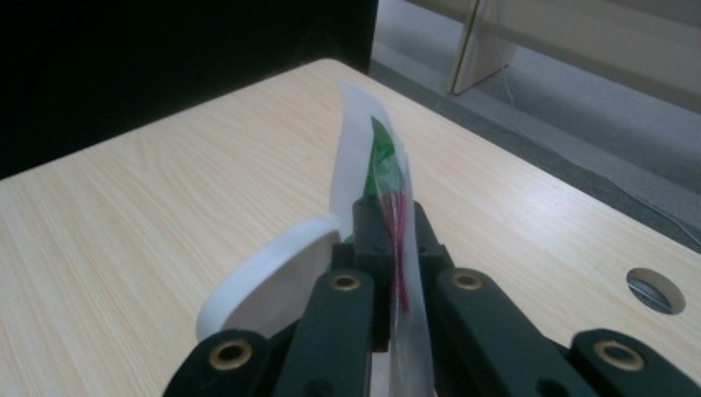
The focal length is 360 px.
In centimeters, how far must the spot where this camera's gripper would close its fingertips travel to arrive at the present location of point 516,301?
26.6

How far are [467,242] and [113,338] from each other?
321 millimetres

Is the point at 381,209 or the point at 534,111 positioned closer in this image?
the point at 381,209

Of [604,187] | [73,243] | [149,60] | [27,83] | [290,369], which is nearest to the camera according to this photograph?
[290,369]

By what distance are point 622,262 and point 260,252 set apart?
385 mm

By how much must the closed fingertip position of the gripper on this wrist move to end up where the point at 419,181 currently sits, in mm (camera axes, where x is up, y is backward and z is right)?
(27, -307, 72)

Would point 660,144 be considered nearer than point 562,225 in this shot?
No

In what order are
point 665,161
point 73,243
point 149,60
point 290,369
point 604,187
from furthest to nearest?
point 665,161, point 604,187, point 149,60, point 73,243, point 290,369

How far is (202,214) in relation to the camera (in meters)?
0.366

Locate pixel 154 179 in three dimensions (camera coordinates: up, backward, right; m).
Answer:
(0.021, -0.396, -0.216)

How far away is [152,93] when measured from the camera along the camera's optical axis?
90.0 cm

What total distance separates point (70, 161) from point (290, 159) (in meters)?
0.250

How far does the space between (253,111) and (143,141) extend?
0.467 feet

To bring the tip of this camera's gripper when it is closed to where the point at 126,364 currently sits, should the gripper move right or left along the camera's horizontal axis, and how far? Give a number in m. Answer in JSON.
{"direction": "left", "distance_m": 0.175}

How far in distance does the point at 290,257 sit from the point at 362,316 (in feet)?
0.240

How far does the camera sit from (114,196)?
37.6 centimetres

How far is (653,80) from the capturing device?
4.067ft

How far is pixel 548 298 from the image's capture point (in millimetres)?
325

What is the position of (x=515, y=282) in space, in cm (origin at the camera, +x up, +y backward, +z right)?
(-7.8, -33.5, 15.4)

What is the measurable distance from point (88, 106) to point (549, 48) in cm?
155.4

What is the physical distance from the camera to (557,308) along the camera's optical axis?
319 millimetres

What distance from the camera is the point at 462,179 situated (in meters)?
0.426

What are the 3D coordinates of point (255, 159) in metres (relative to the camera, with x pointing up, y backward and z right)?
(0.047, -0.428, -0.113)

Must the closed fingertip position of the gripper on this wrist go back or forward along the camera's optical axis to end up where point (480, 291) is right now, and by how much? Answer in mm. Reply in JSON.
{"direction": "back", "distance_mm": 46}

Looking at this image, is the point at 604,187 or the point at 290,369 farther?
the point at 604,187

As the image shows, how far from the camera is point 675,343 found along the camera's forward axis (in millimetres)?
304

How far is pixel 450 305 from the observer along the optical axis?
0.063 m
